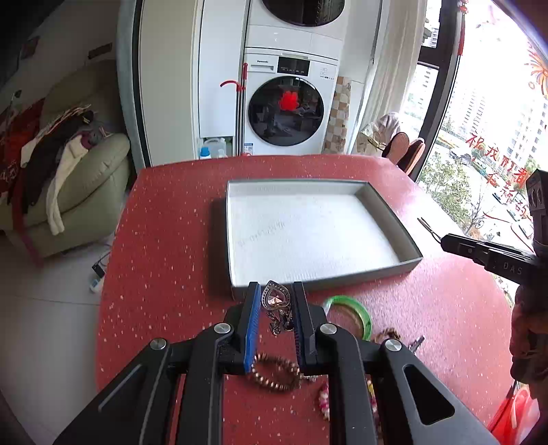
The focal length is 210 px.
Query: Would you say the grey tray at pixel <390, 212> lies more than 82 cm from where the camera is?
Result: nope
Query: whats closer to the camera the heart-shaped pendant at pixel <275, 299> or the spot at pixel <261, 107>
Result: heart-shaped pendant at pixel <275, 299>
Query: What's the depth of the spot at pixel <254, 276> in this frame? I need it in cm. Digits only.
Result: 26.6
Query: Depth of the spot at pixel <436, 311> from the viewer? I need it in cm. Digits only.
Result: 24.5
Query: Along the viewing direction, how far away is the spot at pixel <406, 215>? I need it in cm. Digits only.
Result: 41.0
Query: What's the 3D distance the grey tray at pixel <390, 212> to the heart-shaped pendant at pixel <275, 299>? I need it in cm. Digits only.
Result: 32.5
